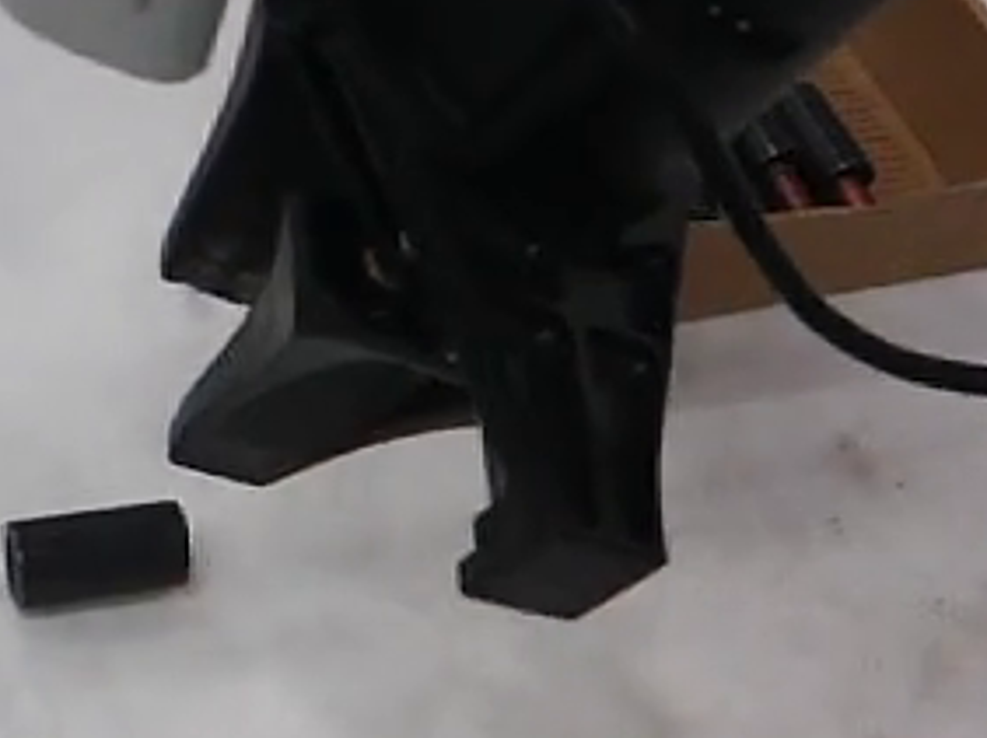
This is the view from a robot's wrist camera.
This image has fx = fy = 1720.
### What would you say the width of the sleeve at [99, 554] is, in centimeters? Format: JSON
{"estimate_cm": 1.8}

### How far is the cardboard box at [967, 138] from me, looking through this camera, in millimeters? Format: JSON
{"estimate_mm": 491}

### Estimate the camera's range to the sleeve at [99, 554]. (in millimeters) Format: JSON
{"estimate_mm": 339}

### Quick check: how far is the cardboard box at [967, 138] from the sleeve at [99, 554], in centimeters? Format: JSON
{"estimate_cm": 28.5}

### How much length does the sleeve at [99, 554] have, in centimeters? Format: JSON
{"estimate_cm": 3.6}

